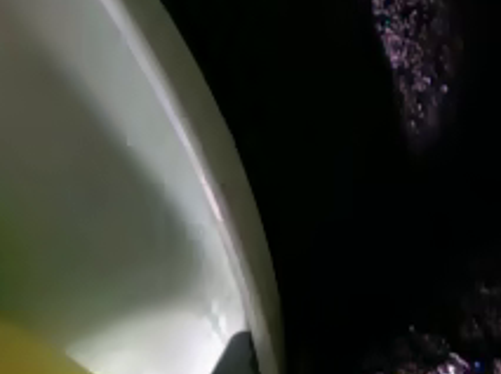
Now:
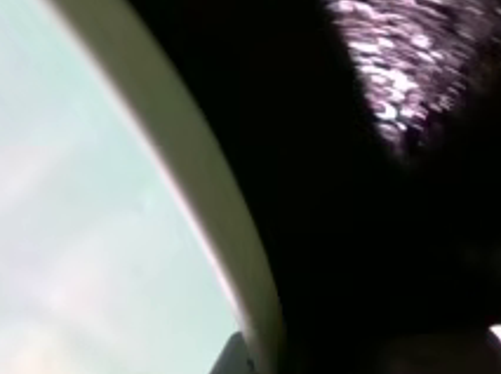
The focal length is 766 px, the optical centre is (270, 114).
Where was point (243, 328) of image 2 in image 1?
on the gripper
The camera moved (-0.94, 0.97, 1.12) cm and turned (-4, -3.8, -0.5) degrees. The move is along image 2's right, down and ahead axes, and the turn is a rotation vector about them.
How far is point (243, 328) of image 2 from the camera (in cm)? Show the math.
Match in image 1: it moves with the camera, so can't triangulate
Estimated depth ≈ 9.1 cm
